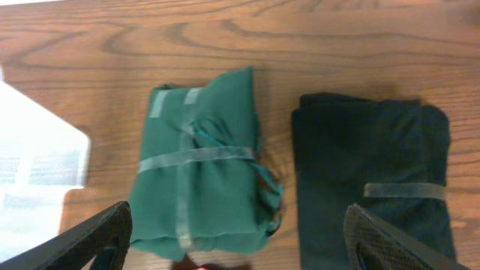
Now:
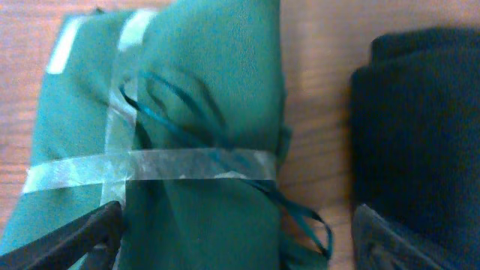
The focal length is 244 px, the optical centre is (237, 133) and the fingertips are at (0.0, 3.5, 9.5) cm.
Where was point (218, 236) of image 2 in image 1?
[230, 182]
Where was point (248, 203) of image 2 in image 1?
[242, 168]
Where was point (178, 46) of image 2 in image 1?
[212, 104]
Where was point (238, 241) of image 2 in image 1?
[238, 183]
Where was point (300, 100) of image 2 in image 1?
[269, 126]
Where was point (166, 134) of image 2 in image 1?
[207, 142]
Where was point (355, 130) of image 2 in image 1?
[293, 140]
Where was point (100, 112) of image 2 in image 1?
[177, 134]
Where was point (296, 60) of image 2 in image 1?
[266, 106]
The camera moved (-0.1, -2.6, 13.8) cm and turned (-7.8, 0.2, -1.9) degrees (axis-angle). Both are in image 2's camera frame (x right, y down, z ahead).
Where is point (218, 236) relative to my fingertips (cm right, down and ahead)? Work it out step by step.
Match in image 1: (230, 182)
Lens distortion: small
Corrected for the turn = (230, 182) rotated by (7.8, -0.2, 1.9) degrees = (228, 148)
Parallax in y = 148 - 236 = -88 px
Pixels from centre = 148 - 133 = 15 px
Depth = (focal length · move down - pixels from centre · move ahead) / parallax = (244 · (-2.6) - 15 · 13.8) / (-88) = (-634.4 - 207) / (-88) = -841.4 / (-88) = 9.6 cm
Right of the camera = (x - centre x) · depth / focal length = (218 - 237) · 9.6 / 244 = -0.7 cm
Down from the camera = (y - centre y) · depth / focal length = (236 - 133) · 9.6 / 244 = 4.1 cm
From the fingertips = (right, down, depth) - fingertips = (-0.7, 4.1, 9.6) - (0.0, 3.5, 9.5) = (-0.7, 0.6, 0.1) cm
Would the fingertips close on that exact spot? yes
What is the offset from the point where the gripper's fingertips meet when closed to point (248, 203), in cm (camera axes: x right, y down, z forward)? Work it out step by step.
Match in image 1: (242, 168)
Lens distortion: small
Corrected for the turn = (242, 168) rotated by (7.8, -0.2, 1.9) degrees = (240, 135)
Parallax in y = 135 - 203 = -68 px
Pixels from centre = 135 - 133 = 2 px
Depth = (focal length · move down - pixels from centre · move ahead) / parallax = (244 · (-2.6) - 2 · 13.8) / (-68) = (-634.4 - 27.6) / (-68) = -662 / (-68) = 9.7 cm
Right of the camera = (x - centre x) · depth / focal length = (248 - 237) · 9.7 / 244 = 0.4 cm
Down from the camera = (y - centre y) · depth / focal length = (203 - 133) · 9.7 / 244 = 2.8 cm
From the fingertips = (right, down, depth) - fingertips = (0.4, 2.8, 9.7) - (0.0, 3.5, 9.5) = (0.4, -0.7, 0.2) cm
Would the fingertips close on that exact spot? maybe
